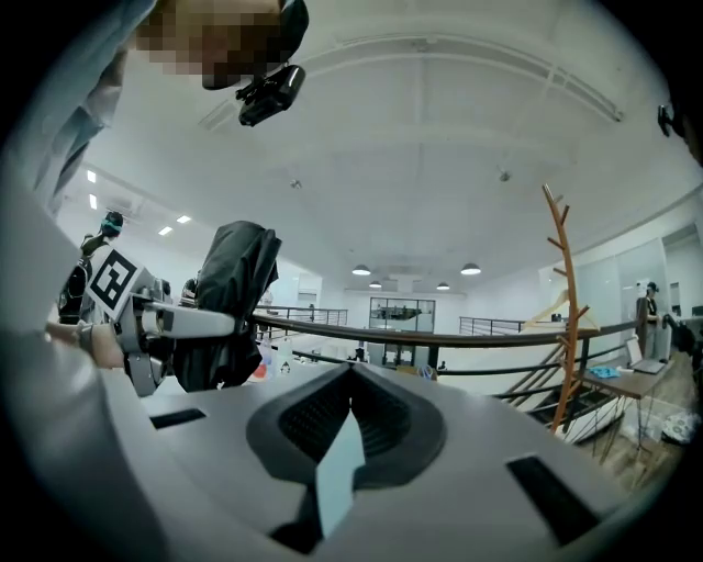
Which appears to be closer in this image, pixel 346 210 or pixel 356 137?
pixel 356 137

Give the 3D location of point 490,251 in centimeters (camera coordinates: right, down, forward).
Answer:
(442.5, -103.7, 439.4)

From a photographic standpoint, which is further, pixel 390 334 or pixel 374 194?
pixel 374 194

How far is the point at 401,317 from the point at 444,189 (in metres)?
5.138

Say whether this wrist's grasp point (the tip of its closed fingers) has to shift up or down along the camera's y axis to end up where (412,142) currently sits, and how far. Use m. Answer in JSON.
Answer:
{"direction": "up", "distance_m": 2.214}

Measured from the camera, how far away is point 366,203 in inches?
140.00

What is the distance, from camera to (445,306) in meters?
6.565

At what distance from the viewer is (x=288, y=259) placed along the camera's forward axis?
150.69 inches

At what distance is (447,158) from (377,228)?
257.1 cm

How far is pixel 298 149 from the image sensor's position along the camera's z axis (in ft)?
7.300

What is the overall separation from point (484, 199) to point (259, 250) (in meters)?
4.205

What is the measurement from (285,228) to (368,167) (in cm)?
218.2

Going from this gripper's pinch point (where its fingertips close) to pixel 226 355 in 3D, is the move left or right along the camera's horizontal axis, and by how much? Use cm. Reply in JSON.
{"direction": "left", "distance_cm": 13.7}

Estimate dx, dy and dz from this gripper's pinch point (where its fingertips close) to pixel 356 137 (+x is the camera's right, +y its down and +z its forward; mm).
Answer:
(48, -2281, 1919)

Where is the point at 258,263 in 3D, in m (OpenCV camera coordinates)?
(-0.123, -0.026, 0.196)

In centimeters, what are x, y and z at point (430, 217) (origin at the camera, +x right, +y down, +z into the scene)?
(189.0, -163.7, 371.1)

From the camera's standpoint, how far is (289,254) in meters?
3.799

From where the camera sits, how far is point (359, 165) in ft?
8.353

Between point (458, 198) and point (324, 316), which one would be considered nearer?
point (458, 198)

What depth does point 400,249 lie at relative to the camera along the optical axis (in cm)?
544.2

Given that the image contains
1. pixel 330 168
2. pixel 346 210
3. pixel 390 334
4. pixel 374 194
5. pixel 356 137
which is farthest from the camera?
pixel 346 210

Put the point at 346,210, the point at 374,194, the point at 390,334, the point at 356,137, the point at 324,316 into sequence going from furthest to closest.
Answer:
the point at 324,316, the point at 346,210, the point at 374,194, the point at 356,137, the point at 390,334

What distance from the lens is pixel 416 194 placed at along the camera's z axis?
3.080m

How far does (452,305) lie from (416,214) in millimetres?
4735

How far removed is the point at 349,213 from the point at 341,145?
5.971 ft

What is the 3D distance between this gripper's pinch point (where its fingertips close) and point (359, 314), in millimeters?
6683

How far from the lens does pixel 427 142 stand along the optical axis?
75.63 inches
